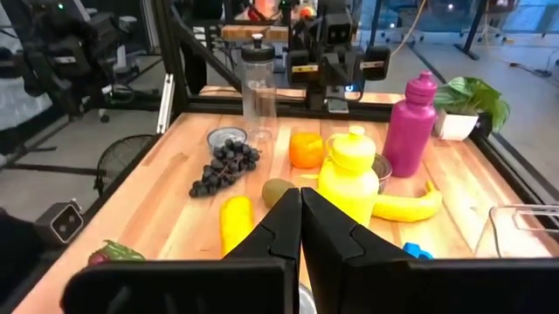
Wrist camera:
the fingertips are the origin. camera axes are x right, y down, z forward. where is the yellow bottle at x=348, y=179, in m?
(0.069, 0.010, 0.215)
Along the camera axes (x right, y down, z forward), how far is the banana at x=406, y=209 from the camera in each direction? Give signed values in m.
(0.200, 0.086, 0.440)
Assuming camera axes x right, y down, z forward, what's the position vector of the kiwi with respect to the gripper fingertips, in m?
(-0.013, 0.033, 0.355)
